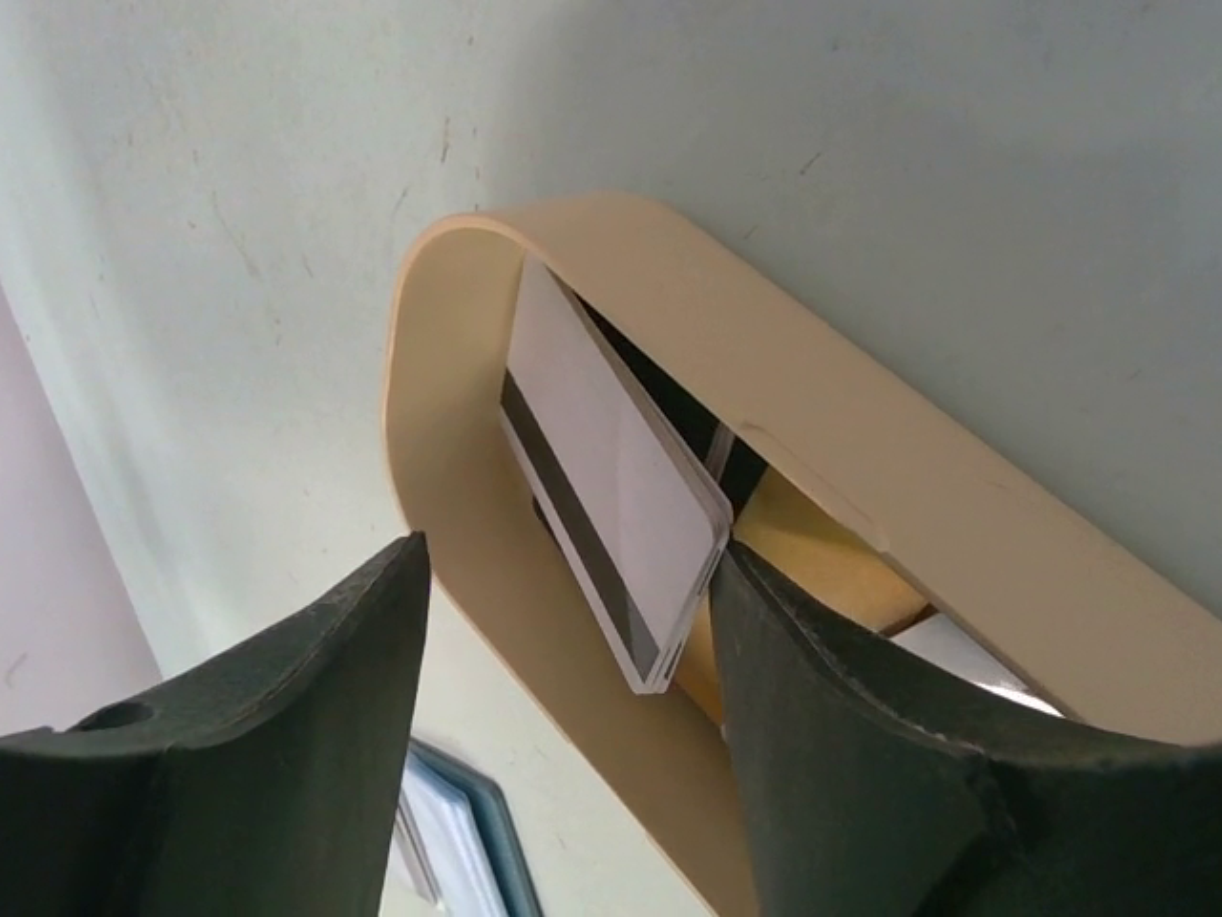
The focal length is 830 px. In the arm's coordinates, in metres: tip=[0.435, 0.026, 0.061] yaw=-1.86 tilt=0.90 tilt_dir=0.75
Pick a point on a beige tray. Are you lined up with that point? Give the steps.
Beige tray: pixel (1095, 629)
Spot straight below the gripper: (622, 523)
Error right in the image ≈ 0.077 m
Error up in the image ≈ 0.017 m (as if seen from straight overhead; perspective puts the point's pixel below the landing spot)
Image right, in the arm's axes = (cos(yaw), sin(yaw)) = (cos(-1.86), sin(-1.86)) = (-0.285, -0.958)
Image up, in the arm's axes = (-sin(yaw), cos(yaw)) = (0.958, -0.285)
Move = error right × image right + error up × image up = 0.077 × (-0.285, -0.958) + 0.017 × (0.958, -0.285) = (-0.006, -0.079) m
Target = tip + move = (0.435, 0.026) + (-0.006, -0.079) = (0.429, -0.053) m
Length of the move = √((-0.006)² + (-0.079)²) = 0.079 m
Lined up (within 0.02 m)? 0.079 ≥ 0.02, so no
